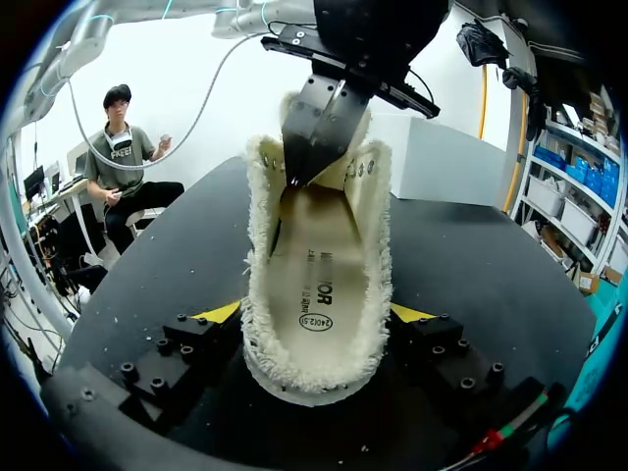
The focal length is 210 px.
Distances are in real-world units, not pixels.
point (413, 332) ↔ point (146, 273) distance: 21.3 centimeters
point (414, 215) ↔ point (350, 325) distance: 22.9 centimeters
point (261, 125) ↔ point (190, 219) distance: 131.3 centimeters
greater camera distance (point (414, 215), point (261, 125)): point (261, 125)
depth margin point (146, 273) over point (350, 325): 4.8 centimeters
